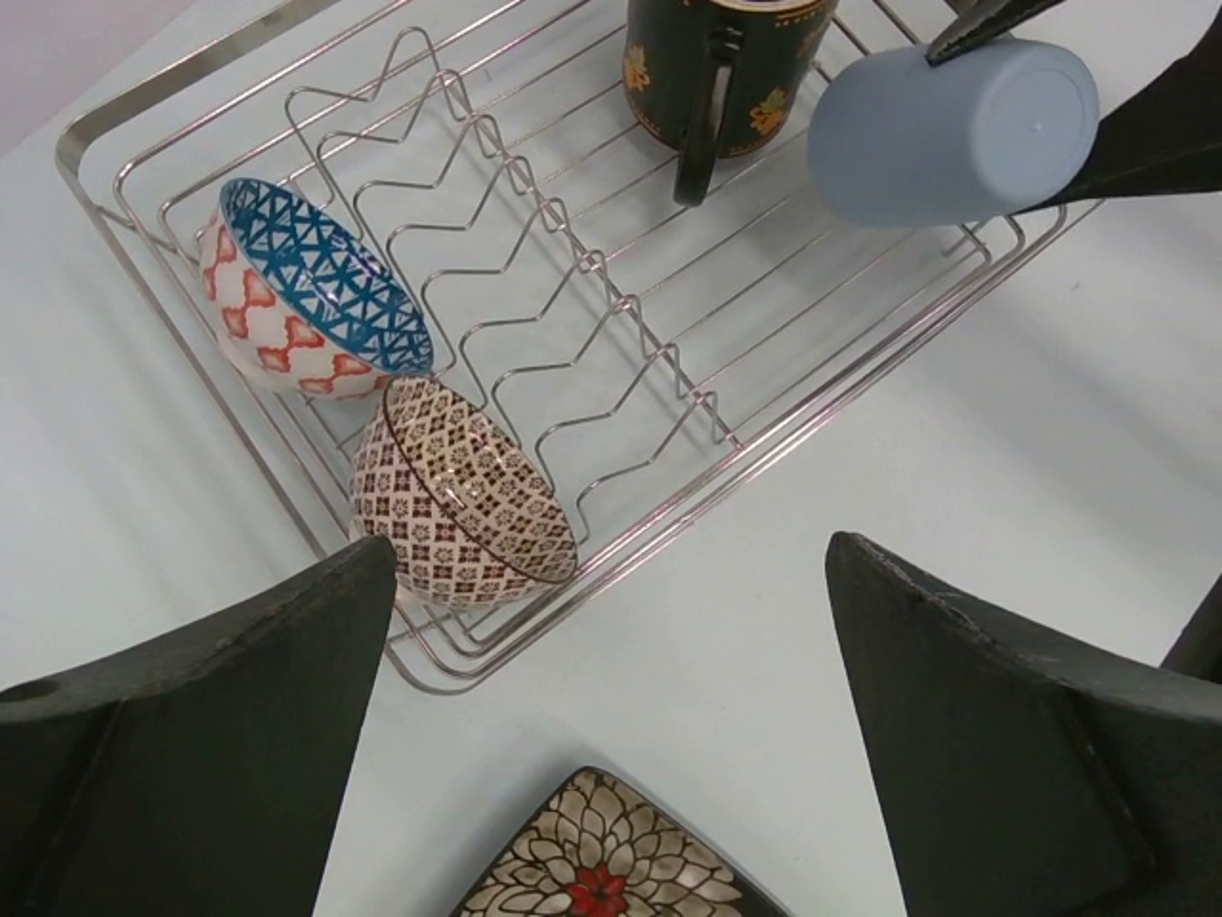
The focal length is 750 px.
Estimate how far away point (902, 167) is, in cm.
30.0
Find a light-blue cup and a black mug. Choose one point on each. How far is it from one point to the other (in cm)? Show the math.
Light-blue cup: pixel (974, 138), depth ≈ 26.6 cm
Black mug: pixel (715, 67), depth ≈ 34.1 cm
Difference in the image plane ≈ 10.6 cm
Depth difference = 34.1 − 26.6 = 7.5 cm
Straight-line distance = √(difference in the image plane² + depth difference²) = √(10.6² + 7.5²) = 13.0 cm
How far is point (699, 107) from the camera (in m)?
0.349
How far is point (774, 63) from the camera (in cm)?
35.9
